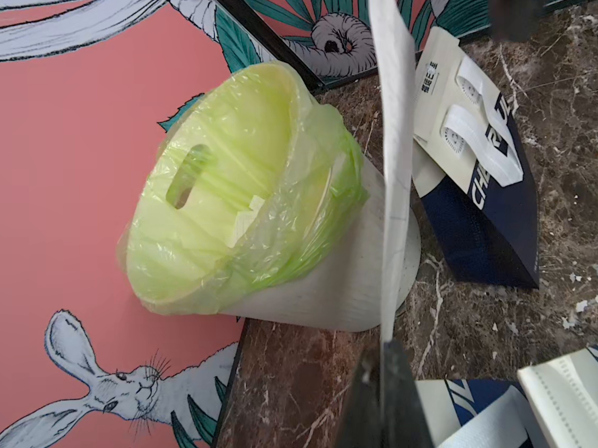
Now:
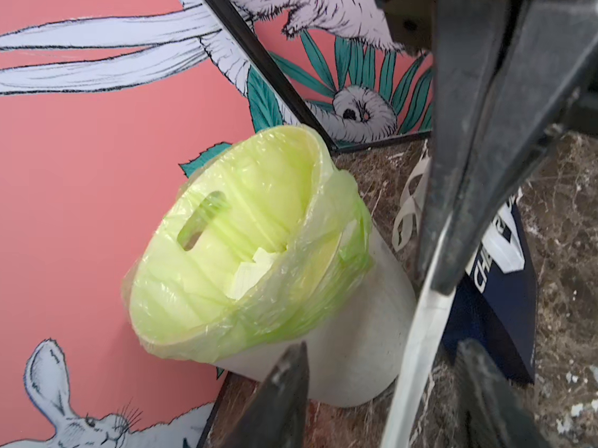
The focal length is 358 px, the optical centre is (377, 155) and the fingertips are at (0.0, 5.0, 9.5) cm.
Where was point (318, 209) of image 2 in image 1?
[300, 147]
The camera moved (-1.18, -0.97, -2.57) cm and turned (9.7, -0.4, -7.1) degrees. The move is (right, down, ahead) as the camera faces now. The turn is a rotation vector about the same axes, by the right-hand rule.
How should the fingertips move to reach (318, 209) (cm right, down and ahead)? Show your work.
Same point in image 1: (300, 147)
Lens distortion: small
With the camera's turn undone = (300, 147) rotated by (-9.7, 0.4, 7.1) degrees = (300, 198)
Disparity in x = 300 - 318 = -18 px
Pixels from centre = 300 - 377 = -77 px
Depth = (focal length * move right - pixels from centre * move ahead) / disparity = (358 * (-1.18) - (-77) * (-2.57)) / (-18) = (-422.44 - 197.89) / (-18) = -620.33 / (-18) = 34.5 cm
Right of the camera ~ -5.7 cm
Down from the camera ~ 4.8 cm
Offset = (right, down, depth) - fingertips = (-5.7, 4.8, 34.5) - (0.0, 5.0, 9.5) = (-5.7, -0.2, 25.0) cm
Would the fingertips close on that exact spot? no
